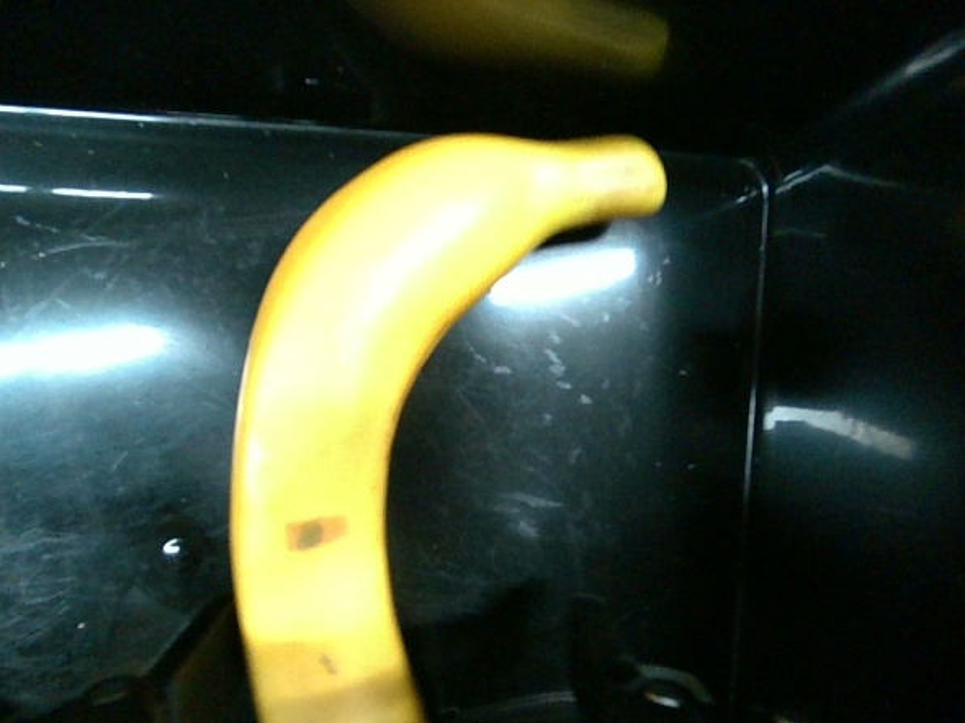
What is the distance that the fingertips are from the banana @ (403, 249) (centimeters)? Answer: Approx. 10.0 cm
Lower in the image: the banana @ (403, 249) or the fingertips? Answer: The fingertips
